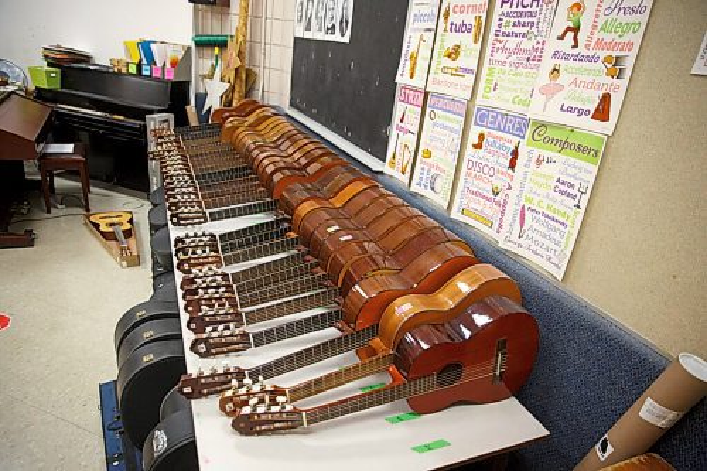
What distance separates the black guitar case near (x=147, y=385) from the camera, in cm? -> Looks like 212.0cm.
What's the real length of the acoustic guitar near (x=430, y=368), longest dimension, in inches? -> 37.3in end to end.
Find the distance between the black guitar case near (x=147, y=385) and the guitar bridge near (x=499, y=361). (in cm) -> About 125.9cm.
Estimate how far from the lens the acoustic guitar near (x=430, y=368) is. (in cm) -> Roughly 173.4cm from the viewpoint.
